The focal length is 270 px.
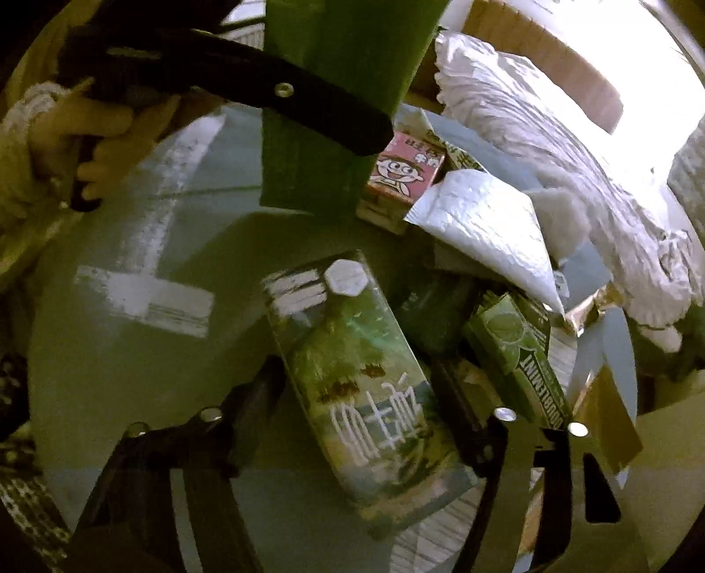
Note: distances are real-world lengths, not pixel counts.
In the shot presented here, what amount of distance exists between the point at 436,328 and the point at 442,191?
82 mm

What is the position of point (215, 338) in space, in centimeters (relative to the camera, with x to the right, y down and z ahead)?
(-7.7, 2.4, 13.6)

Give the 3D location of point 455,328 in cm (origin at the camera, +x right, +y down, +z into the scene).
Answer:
(5.0, 1.6, 12.7)

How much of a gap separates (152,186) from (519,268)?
277 mm

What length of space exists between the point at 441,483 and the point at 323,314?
0.246 ft

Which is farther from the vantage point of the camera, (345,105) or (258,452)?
(258,452)

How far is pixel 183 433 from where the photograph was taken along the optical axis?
61 millimetres

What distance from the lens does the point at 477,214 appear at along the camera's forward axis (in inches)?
5.47

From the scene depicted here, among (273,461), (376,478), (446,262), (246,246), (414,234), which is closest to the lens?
(376,478)

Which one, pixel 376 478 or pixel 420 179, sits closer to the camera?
pixel 376 478

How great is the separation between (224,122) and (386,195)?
197mm

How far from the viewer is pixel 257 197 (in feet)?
0.590

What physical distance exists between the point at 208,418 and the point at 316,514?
0.287 ft

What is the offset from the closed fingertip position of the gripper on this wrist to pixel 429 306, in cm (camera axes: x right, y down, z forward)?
(3.6, -3.1, 0.3)

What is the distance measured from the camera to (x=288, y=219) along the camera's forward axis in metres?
0.177

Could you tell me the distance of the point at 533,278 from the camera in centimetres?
12.7

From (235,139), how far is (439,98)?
131.9cm

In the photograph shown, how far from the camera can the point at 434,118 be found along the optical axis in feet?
0.879

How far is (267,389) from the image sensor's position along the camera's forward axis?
0.091 metres

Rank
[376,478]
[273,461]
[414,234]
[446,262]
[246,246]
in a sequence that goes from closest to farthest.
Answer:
[376,478]
[273,461]
[446,262]
[246,246]
[414,234]

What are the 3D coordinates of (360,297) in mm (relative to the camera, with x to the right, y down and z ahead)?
(2, 1, 106)

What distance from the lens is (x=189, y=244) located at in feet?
0.514

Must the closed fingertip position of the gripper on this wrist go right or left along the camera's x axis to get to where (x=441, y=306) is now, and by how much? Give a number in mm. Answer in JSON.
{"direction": "right", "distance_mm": 42}

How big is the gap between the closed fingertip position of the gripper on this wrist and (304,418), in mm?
37

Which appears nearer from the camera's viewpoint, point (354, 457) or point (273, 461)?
point (354, 457)

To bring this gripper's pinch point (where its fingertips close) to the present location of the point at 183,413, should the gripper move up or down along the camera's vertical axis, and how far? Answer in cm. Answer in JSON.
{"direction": "down", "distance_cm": 2.7}

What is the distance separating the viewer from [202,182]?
0.178 meters
